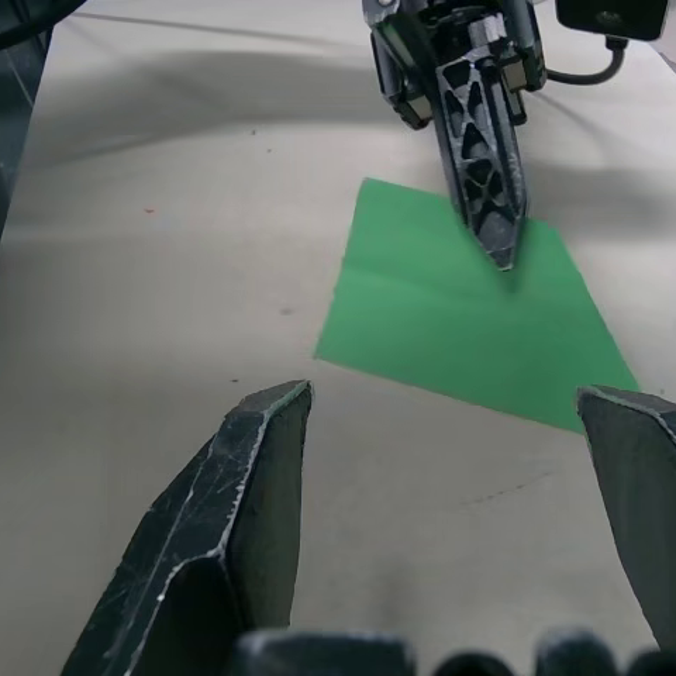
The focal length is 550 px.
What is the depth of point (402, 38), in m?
0.21
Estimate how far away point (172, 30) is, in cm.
31.1
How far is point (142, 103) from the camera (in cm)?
27.1
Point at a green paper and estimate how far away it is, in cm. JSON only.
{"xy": [427, 316], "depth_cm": 21.7}
